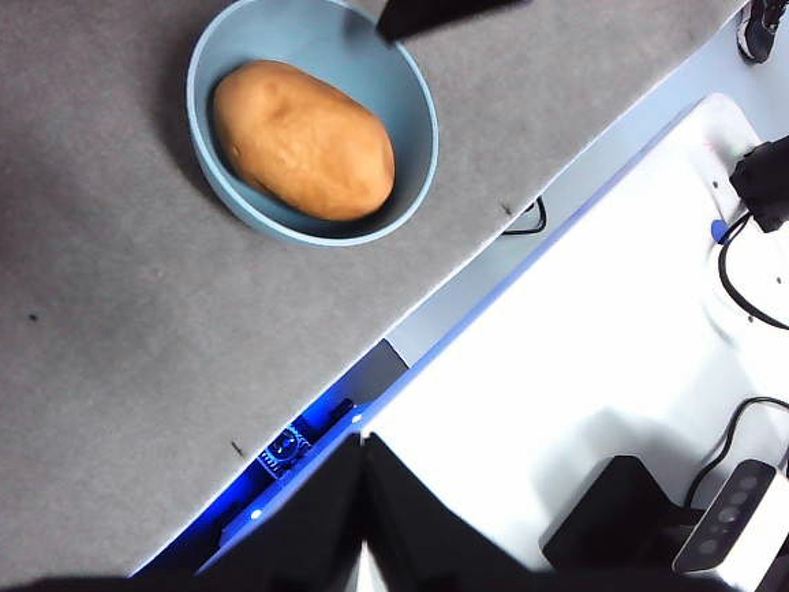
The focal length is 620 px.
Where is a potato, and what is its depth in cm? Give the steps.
Location: (295, 137)
Opposite edges: (214, 95), (391, 187)
Size in the image = sqrt((391 - 214)^2 + (187 - 95)^2) = 199 px
Physical size ≈ 9.0 cm
Depth = focal length * physical size / size in the image = 620 * 9.0 / 199 = 28.0 cm
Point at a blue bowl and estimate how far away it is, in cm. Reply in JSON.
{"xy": [322, 37], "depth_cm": 30.6}
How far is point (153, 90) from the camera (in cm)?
30.7
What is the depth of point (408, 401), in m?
0.336
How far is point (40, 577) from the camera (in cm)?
25.8
